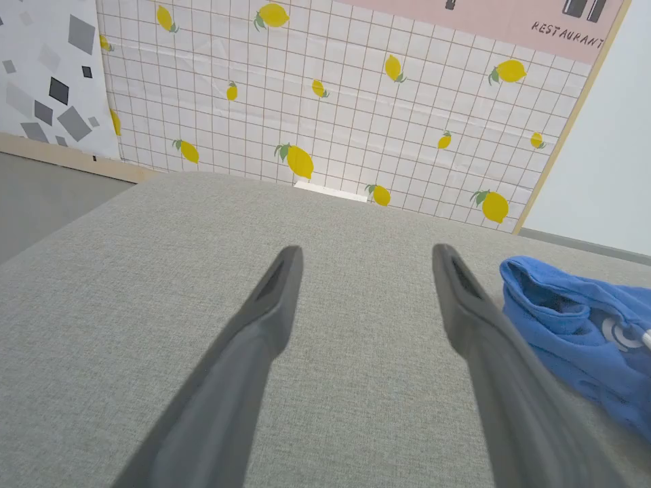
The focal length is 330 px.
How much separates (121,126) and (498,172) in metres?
1.05

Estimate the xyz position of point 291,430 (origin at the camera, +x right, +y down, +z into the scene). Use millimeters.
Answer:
(-20, 110, 201)

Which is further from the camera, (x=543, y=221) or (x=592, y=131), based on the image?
(x=543, y=221)

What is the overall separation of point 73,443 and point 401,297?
239 mm

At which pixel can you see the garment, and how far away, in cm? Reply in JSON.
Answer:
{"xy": [599, 346], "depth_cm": 21.5}

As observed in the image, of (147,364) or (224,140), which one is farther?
(224,140)

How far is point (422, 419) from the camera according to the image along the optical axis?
21.1 centimetres

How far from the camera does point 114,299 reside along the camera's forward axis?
0.890 ft

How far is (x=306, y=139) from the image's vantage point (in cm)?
89.0

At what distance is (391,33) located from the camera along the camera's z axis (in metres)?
0.72

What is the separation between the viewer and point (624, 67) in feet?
2.51

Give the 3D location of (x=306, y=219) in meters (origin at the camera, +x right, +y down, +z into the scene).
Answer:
(-0.021, -0.029, 0.392)

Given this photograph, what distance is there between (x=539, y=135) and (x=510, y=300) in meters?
0.71

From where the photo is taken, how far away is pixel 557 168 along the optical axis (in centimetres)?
93.9

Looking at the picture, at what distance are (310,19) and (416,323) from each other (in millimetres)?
745

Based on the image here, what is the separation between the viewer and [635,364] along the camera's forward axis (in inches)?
8.11

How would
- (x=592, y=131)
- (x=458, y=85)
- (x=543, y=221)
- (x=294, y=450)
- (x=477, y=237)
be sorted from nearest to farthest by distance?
1. (x=294, y=450)
2. (x=477, y=237)
3. (x=458, y=85)
4. (x=592, y=131)
5. (x=543, y=221)

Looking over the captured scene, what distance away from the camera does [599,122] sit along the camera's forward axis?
0.85 m
